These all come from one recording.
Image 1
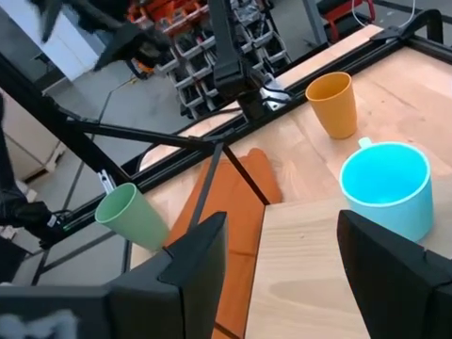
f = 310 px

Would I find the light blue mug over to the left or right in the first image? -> right
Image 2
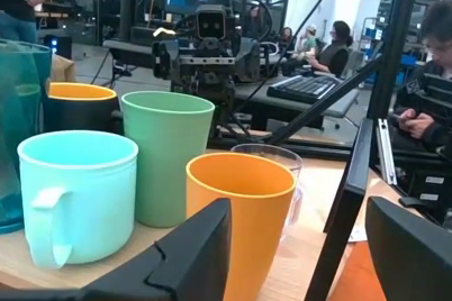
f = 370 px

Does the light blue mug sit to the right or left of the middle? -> left
